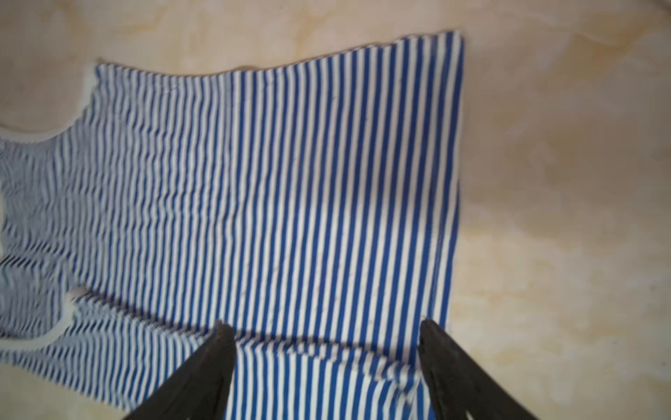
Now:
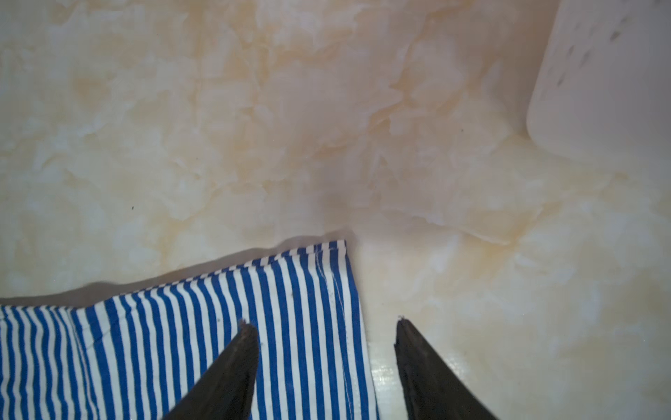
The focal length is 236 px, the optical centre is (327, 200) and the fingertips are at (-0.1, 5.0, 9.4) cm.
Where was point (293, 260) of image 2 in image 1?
[410, 44]
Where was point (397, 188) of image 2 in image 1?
out of view
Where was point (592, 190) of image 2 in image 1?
out of view
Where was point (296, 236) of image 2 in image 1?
[412, 33]
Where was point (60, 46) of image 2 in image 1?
out of view
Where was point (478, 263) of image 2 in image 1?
[585, 61]
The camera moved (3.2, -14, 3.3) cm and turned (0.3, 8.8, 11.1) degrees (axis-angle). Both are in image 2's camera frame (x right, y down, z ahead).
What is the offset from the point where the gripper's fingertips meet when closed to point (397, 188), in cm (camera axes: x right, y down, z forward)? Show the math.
Same point in image 1: out of view, so can't triangulate
Estimated depth ≈ 13.7 cm
Right of the camera = (x - centre x) * depth / focal length = (397 - 327) * 13.7 / 236 = 4.1 cm
Down from the camera = (y - centre y) * depth / focal length = (188 - 200) * 13.7 / 236 = -0.7 cm
Offset = (right, down, depth) - fingertips = (4.1, -0.7, 13.7) - (-0.1, 5.0, 9.4) = (4.2, -5.7, 4.3) cm
Between the fingers? no
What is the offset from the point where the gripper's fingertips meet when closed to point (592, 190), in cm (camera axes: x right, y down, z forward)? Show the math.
Same point in image 1: out of view, so can't triangulate
Estimated depth ≈ 12.9 cm
Right of the camera = (x - centre x) * depth / focal length = (592 - 327) * 12.9 / 236 = 14.5 cm
Down from the camera = (y - centre y) * depth / focal length = (190 - 200) * 12.9 / 236 = -0.5 cm
Offset = (right, down, depth) - fingertips = (14.5, -0.5, 12.9) - (-0.1, 5.0, 9.4) = (14.6, -5.5, 3.5) cm
Between the fingers? no
